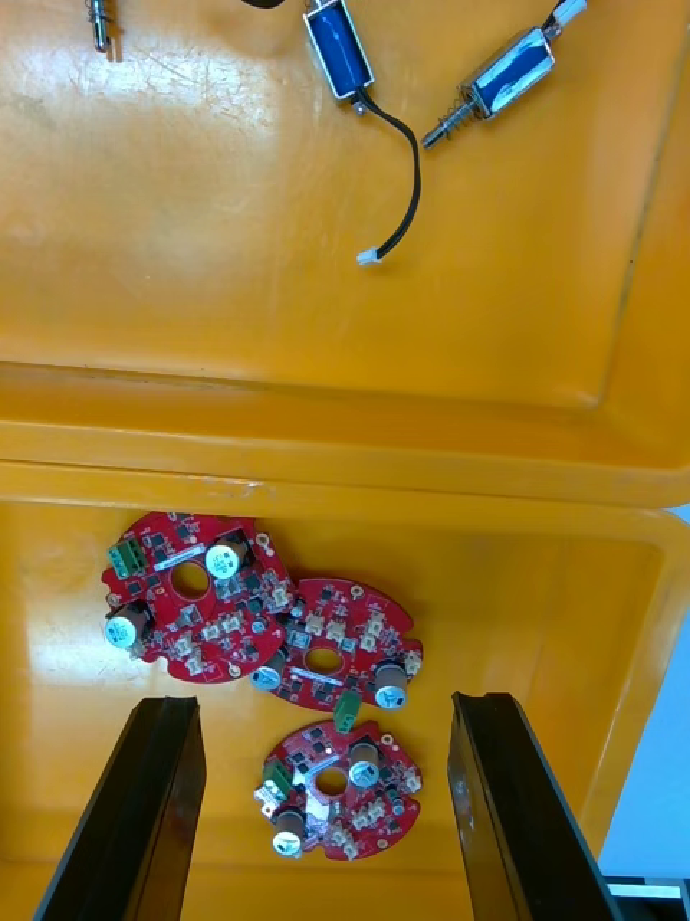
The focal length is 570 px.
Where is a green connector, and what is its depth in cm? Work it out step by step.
Position in the image: (348, 705)
Endpoints: (339, 732), (352, 692)
Size in the image = √((352 - 339)² + (732 - 692)²) = 42 px
Actual size ≈ 2.1 cm
Distance from the camera = focal length · actual size / size in the image = 570 · 2.1 / 42 = 28.5 cm
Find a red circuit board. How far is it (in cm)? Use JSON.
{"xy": [236, 628], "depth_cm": 26.6}
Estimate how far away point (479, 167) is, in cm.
22.8
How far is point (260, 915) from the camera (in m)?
0.33
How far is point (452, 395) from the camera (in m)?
0.26
